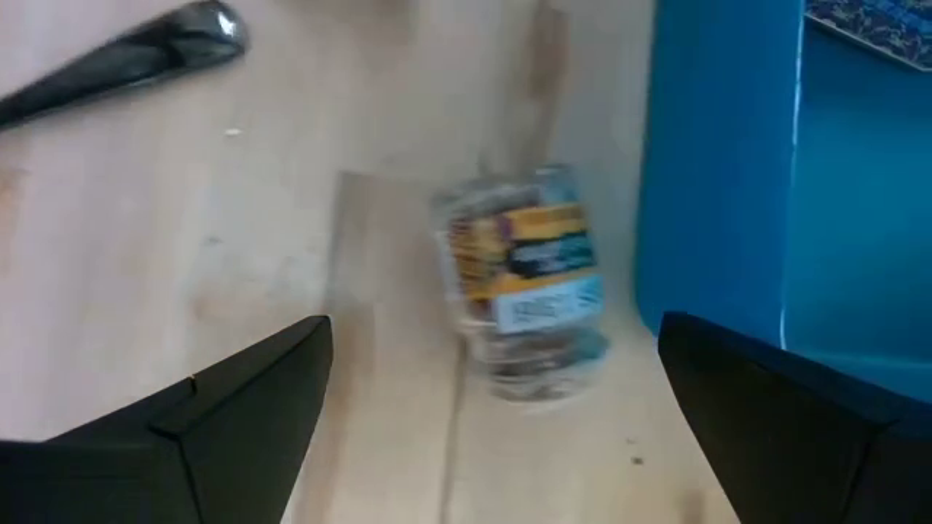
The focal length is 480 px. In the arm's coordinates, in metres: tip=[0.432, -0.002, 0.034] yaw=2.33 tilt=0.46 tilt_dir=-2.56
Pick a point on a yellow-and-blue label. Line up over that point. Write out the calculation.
Yellow-and-blue label: pixel (524, 291)
Spot straight below the gripper: (507, 338)
Error right in the image ≈ 0.004 m
Error up in the image ≈ 0.011 m
Image right, in the arm's axes = (cos(yaw), sin(yaw)) = (cos(2.33), sin(2.33)) = (-0.688, 0.725)
Image up, in the arm's axes = (-sin(yaw), cos(yaw)) = (-0.725, -0.688)
Move = error right * image right + error up * image up = 0.004 * (-0.688, 0.725) + 0.011 * (-0.725, -0.688) = (-0.011, -0.005) m
Goal = tip + move = (0.432, -0.002) + (-0.011, -0.005) = (0.421, -0.007) m
Distance to move = sqrt((-0.011)^2 + (-0.005)^2) = 0.012 m
Lined up already (within 0.02 m)? 0.012 < 0.02, so yes
